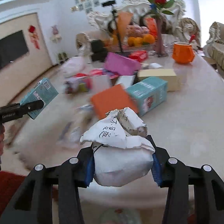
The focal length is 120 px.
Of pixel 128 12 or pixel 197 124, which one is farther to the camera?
pixel 128 12

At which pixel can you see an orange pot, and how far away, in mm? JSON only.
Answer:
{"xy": [183, 53], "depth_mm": 365}

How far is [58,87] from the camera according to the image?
0.50 metres

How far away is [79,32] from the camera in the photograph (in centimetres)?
266.4

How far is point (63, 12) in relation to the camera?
2.31 meters

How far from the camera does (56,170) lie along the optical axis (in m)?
0.07

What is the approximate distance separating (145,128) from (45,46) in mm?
3959

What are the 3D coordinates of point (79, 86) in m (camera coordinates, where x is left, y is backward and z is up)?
(0.110, -0.384, 0.085)

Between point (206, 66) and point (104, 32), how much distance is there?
1.92m

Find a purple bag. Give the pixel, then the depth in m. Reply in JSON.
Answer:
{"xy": [121, 65], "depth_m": 0.325}

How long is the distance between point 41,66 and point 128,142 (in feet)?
12.28

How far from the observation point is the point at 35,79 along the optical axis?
2.79m

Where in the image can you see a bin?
(117, 219)

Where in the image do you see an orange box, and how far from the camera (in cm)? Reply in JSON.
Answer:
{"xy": [111, 101], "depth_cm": 22.0}

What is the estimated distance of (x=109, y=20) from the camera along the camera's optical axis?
5.532ft

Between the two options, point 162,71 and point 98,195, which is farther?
point 162,71

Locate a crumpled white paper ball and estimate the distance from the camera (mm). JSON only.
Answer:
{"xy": [121, 145], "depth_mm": 84}

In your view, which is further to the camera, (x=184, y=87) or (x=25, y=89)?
(x=25, y=89)

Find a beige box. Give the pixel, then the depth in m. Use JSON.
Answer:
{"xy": [157, 75], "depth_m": 0.261}

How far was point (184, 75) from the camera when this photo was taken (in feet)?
1.08

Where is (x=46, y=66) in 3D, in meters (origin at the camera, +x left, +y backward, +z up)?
(2.037, -3.059, 1.336)

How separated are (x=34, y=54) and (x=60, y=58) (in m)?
0.88

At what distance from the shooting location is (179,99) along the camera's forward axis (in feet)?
0.82
